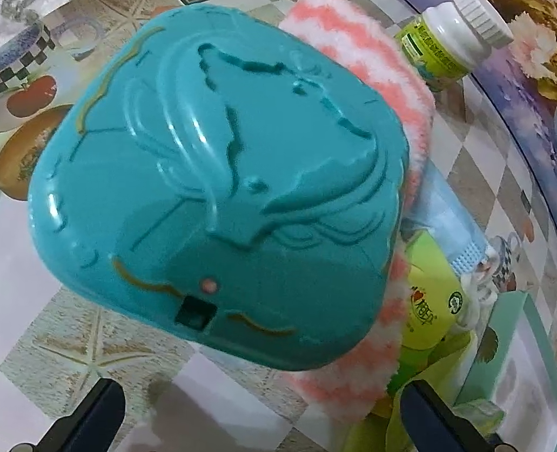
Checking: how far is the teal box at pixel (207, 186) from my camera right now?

5.7 centimeters

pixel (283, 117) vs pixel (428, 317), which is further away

pixel (428, 317)

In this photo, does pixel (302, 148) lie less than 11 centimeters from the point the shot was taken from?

yes

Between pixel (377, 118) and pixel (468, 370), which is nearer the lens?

pixel (377, 118)

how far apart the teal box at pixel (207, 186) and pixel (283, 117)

2.3 centimeters

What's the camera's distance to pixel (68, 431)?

6.2 centimeters

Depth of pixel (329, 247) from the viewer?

6.7 centimeters

